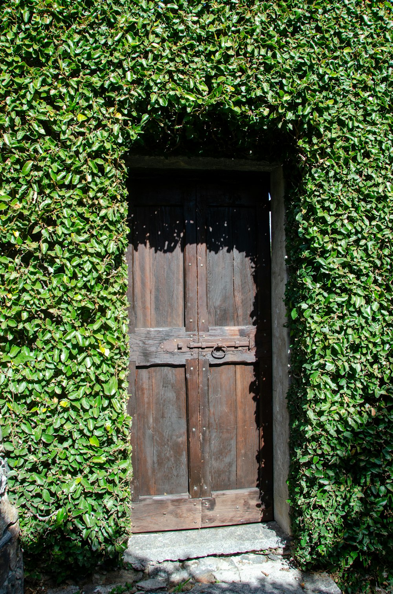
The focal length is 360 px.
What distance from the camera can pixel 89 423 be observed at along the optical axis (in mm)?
2039

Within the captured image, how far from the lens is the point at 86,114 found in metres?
2.02

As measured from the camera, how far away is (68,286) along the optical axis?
2.02 metres

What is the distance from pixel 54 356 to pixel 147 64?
1719 millimetres

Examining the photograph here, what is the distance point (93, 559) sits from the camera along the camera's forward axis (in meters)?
2.07

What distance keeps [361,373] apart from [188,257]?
141 centimetres

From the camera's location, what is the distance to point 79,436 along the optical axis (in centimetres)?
204

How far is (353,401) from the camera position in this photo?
90.4 inches

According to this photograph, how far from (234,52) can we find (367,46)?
0.88 m

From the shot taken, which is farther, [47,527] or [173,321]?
[173,321]

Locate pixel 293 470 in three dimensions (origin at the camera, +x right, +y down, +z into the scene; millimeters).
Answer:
(648, 1153, 2395)

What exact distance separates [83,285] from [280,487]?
200 centimetres

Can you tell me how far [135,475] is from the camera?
260 centimetres

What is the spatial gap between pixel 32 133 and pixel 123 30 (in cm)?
77

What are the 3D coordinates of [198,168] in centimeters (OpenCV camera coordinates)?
(2, -94, 264)

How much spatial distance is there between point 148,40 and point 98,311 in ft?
5.12

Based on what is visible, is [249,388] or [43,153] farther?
[249,388]

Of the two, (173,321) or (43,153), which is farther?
(173,321)

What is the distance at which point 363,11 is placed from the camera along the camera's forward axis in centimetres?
224

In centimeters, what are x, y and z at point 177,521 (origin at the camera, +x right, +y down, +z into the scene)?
(-13, 161, 259)

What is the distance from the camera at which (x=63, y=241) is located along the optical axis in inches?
79.0
